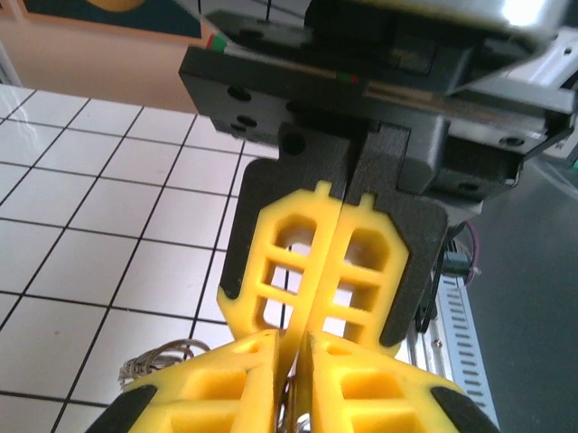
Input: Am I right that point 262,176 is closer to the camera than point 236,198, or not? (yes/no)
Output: Yes
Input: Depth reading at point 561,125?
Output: 92 millimeters
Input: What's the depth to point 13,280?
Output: 415 millimeters
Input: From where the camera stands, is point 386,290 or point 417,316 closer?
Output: Point 386,290
